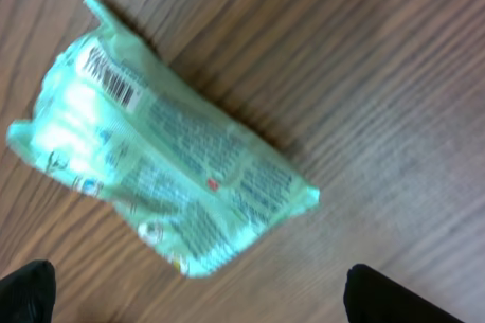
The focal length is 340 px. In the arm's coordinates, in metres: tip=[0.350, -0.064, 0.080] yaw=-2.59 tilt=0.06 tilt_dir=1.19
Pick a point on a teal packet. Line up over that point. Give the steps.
Teal packet: pixel (124, 136)
Spot straight below the gripper: (209, 176)
Error right in the picture ≈ -0.035 m
Error up in the picture ≈ 0.017 m
Picture right, in the arm's axes = (cos(yaw), sin(yaw)) = (cos(-2.59), sin(-2.59)) = (-0.852, -0.524)
Picture up, in the arm's axes = (-sin(yaw), cos(yaw)) = (0.524, -0.852)
Move = error right · picture right + error up · picture up = -0.035 · (-0.852, -0.524) + 0.017 · (0.524, -0.852) = (0.039, 0.004) m
Goal = tip + move = (0.350, -0.064) + (0.039, 0.004) = (0.389, -0.060) m
Distance to move = √(0.039² + 0.004²) = 0.039 m
Lined up to begin with (within 0.02 m)? 0.039 ≥ 0.02, so no
